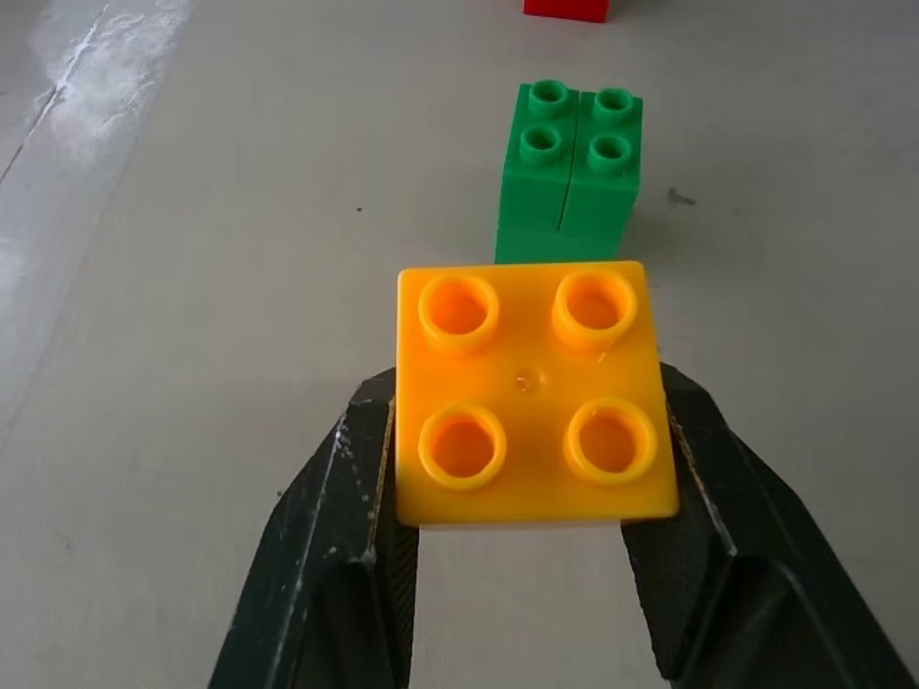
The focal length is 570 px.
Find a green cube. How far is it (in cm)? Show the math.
Position in the image: (540, 147)
Opposite edges: (527, 229), (552, 81)
Apparent size = √((552 - 527)² + (229 - 81)²) = 150 px
Physical size ≈ 3.6 cm
Distance from the camera = focal length · physical size / apparent size = 570 · 3.6 / 150 = 13.7 cm
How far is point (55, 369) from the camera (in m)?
0.145
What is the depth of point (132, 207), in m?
0.171
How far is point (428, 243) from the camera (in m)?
0.162
